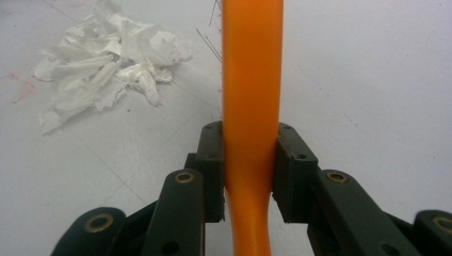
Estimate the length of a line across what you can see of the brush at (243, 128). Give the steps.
Real span: about 2.1 cm
Endpoints: (223, 128), (277, 128)
Apparent span = 277 - 223 = 54 px
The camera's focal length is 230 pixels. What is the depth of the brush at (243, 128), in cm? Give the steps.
Distance from the camera = focal length * real span / apparent span = 230 * 2.1 / 54 = 8.9 cm
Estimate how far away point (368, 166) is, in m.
0.166
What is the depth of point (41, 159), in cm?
18.3
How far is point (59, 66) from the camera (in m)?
0.241
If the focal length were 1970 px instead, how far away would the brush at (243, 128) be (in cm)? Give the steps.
Distance from the camera = focal length * real span / apparent span = 1970 * 2.1 / 54 = 76.6 cm
